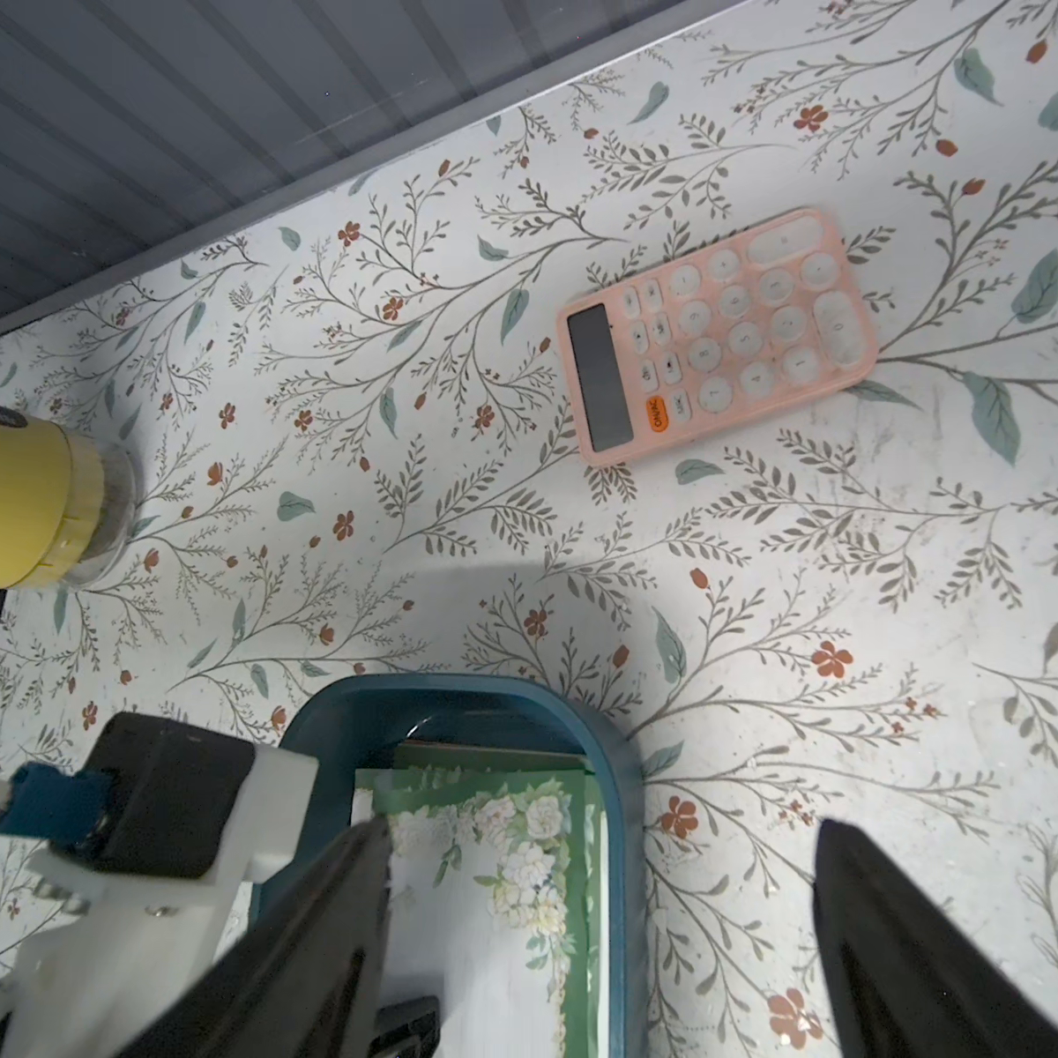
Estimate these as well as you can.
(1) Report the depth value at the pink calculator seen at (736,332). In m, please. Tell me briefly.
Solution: The pink calculator seen at (736,332) sits 0.278 m from the camera.
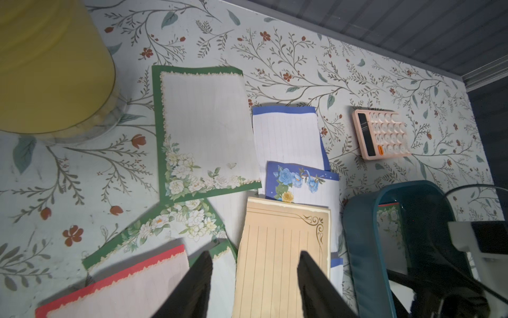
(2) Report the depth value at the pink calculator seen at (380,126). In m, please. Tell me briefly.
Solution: The pink calculator seen at (380,126) sits 0.326 m from the camera.
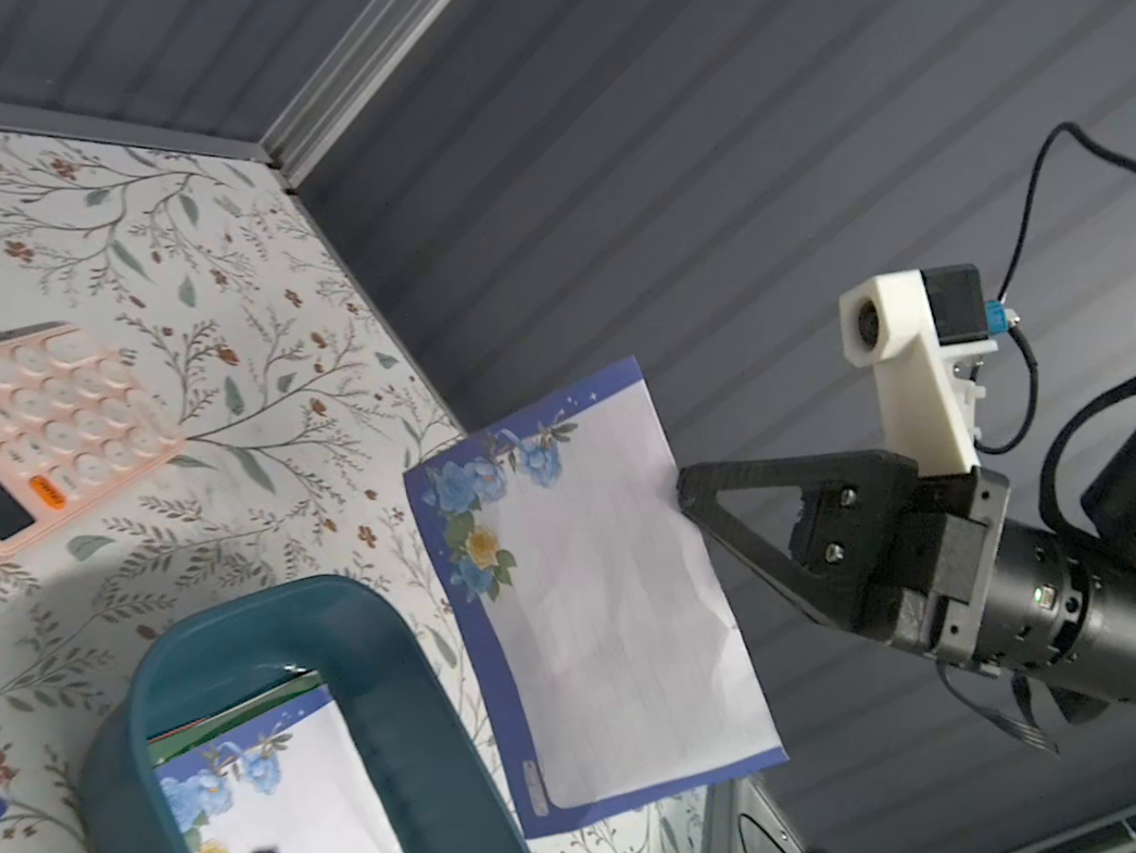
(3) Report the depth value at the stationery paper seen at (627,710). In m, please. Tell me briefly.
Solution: The stationery paper seen at (627,710) sits 0.291 m from the camera.
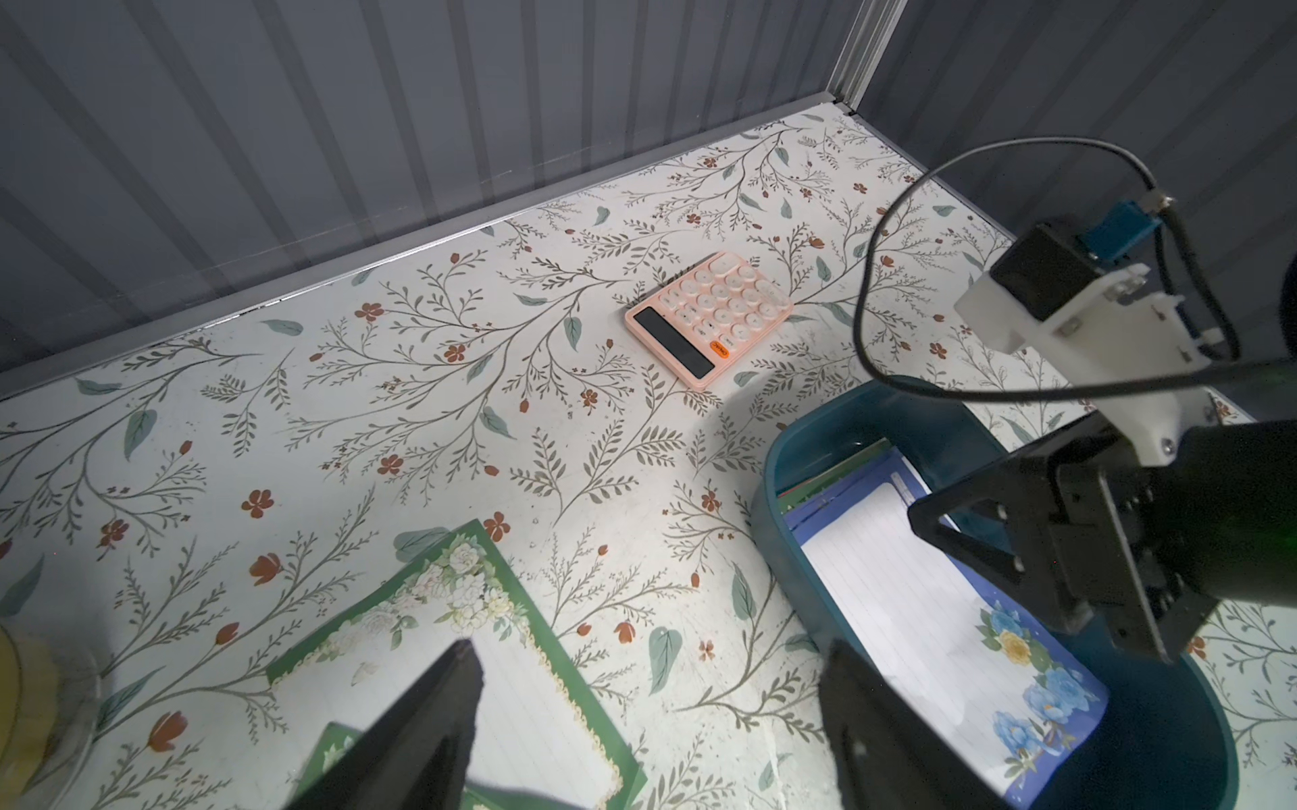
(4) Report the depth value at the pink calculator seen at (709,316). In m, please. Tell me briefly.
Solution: The pink calculator seen at (709,316) sits 0.377 m from the camera.
